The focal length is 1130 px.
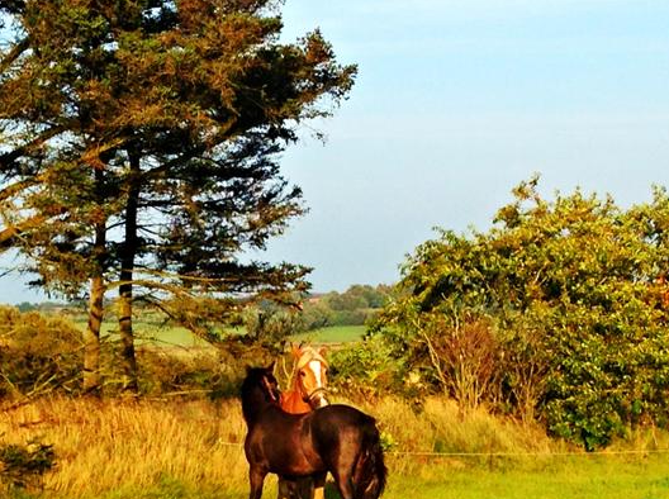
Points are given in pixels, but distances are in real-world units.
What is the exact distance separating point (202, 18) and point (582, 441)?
1164 centimetres

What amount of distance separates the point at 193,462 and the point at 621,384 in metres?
10.9

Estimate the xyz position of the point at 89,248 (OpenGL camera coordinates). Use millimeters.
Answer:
(-5157, 21, -23775)

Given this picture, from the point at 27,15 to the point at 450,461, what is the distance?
11.0 m

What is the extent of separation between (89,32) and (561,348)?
1165 cm

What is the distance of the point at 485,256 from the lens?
25.7m

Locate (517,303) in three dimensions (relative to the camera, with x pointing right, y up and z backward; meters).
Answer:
(4.09, -1.19, -25.56)

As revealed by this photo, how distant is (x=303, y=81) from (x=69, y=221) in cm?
637

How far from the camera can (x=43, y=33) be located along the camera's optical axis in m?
20.1

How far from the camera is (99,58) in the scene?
68.7 feet

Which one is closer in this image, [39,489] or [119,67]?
[39,489]

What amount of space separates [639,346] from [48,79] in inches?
511

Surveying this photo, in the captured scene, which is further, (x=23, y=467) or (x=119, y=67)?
(x=119, y=67)

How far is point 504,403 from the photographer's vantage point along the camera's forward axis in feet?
79.9

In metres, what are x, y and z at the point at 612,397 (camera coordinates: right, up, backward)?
(5.73, -3.02, -23.67)

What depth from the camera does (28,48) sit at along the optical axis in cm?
2082

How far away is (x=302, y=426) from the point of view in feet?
41.8

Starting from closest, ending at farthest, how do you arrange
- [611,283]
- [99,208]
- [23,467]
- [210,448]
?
[23,467], [210,448], [99,208], [611,283]

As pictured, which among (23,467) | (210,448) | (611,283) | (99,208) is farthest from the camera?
(611,283)

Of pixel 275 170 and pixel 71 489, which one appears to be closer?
pixel 71 489

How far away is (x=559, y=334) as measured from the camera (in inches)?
956

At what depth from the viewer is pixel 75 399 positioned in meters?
19.0

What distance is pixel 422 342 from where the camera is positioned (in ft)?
84.1
